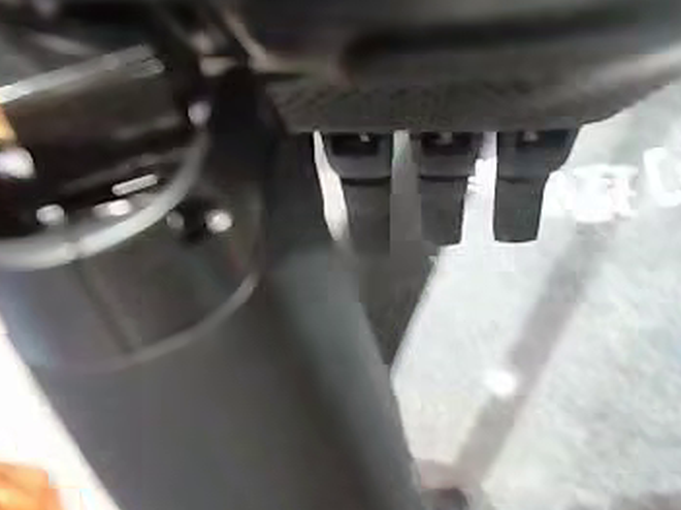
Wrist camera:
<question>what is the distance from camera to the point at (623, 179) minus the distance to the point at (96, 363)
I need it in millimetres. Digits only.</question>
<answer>247</answer>
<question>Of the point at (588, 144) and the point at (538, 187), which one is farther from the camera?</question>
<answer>point at (588, 144)</answer>
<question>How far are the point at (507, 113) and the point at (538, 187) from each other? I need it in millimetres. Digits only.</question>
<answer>62</answer>
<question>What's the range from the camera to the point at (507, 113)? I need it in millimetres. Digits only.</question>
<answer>73</answer>
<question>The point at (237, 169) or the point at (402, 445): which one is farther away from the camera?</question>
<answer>point at (402, 445)</answer>
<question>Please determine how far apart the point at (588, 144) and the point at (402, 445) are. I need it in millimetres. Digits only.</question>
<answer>275</answer>
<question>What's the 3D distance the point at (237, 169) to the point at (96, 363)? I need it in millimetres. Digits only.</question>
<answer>23</answer>
